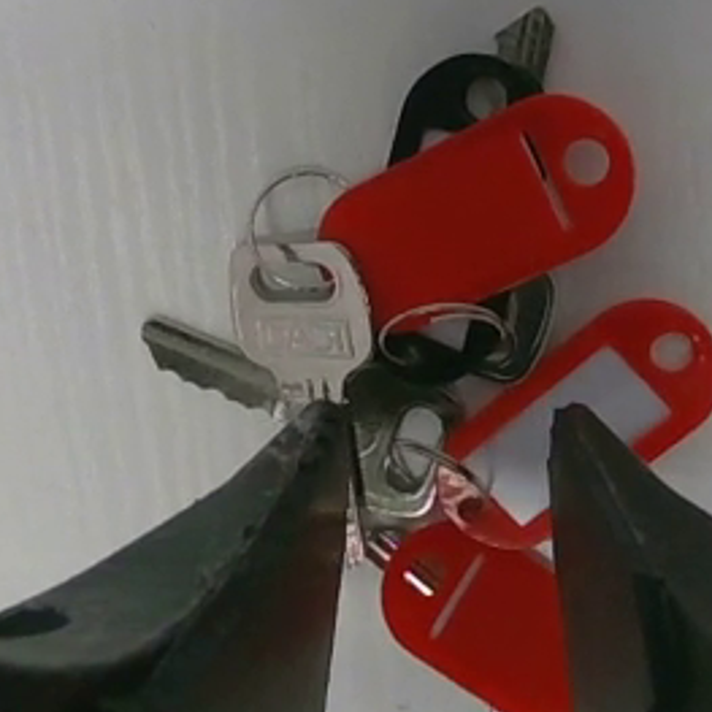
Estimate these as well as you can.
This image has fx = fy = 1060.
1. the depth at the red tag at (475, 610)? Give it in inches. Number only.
6.5
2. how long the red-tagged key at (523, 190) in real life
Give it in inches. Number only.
1.7
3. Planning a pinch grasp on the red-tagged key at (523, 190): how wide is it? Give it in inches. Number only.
0.9
